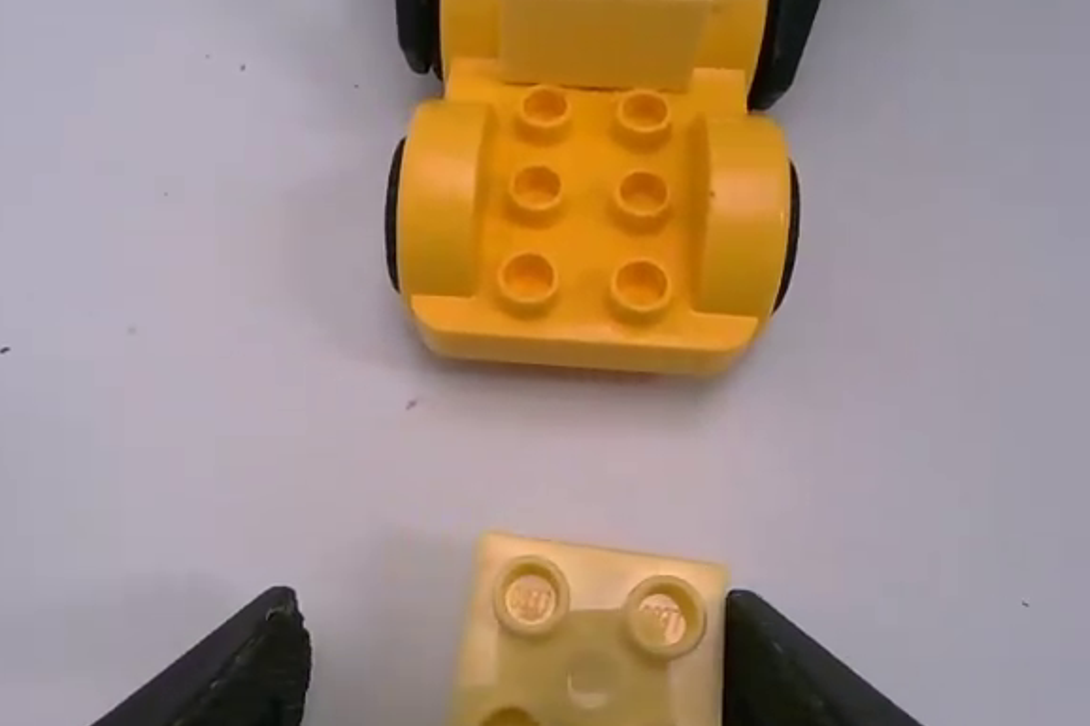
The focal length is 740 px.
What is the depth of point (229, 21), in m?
0.167
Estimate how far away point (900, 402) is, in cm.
12.3
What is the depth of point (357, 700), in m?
0.108
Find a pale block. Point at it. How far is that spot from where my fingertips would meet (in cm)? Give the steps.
Where the fingertips would meet: pixel (506, 630), depth ≈ 9.5 cm
Pale block: pixel (589, 683), depth ≈ 8.8 cm
Ahead = object depth - fingertip depth = 8.8 - 9.5 = -0.7 cm
Right of the fingertips ≈ 1.0 cm
Down from the fingertips ≈ 0.4 cm
Distance = √(ahead² + right² + down²) = √((-0.7)² + 1.0² + 0.4²) = 1.3 cm
